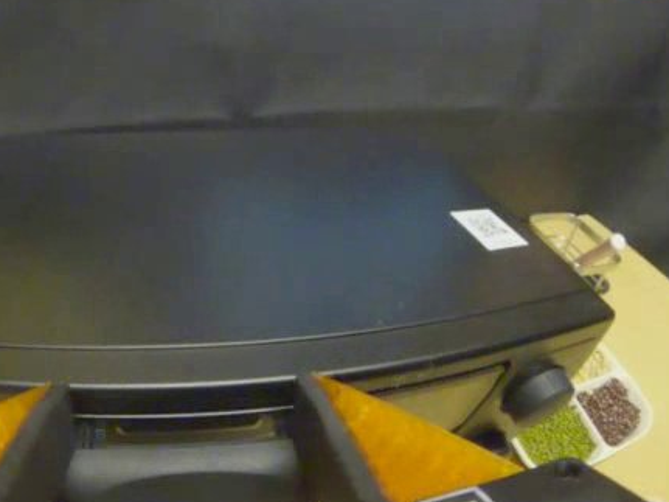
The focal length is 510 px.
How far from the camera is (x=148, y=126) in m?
0.404

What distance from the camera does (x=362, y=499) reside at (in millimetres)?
92

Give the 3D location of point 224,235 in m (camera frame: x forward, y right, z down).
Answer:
(0.216, -0.049, -0.008)

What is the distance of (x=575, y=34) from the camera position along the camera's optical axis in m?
0.525

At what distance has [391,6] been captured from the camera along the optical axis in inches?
16.65

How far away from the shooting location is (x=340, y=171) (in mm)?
293

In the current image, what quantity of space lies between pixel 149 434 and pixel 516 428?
0.651 ft

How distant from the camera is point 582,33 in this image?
52.9 centimetres

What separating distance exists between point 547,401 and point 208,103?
372 millimetres

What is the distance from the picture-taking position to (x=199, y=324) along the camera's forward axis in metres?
0.166

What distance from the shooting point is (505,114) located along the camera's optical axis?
0.541 metres

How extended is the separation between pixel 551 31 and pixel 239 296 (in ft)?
1.776

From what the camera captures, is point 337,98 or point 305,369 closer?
point 305,369

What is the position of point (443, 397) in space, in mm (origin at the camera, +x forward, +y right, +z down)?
(198, 49, 69)

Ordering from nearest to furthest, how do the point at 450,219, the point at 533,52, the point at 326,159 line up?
the point at 450,219, the point at 326,159, the point at 533,52

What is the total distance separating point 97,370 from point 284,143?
0.732 ft

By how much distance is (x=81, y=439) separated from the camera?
0.440 ft

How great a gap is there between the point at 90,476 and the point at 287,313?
93 mm

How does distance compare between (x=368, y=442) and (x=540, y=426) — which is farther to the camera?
(x=540, y=426)

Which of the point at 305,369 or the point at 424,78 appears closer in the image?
the point at 305,369

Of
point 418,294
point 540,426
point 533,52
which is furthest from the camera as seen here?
point 533,52

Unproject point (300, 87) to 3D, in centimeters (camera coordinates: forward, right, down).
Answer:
(43.4, -2.6, -16.8)

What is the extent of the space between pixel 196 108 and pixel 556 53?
442 millimetres
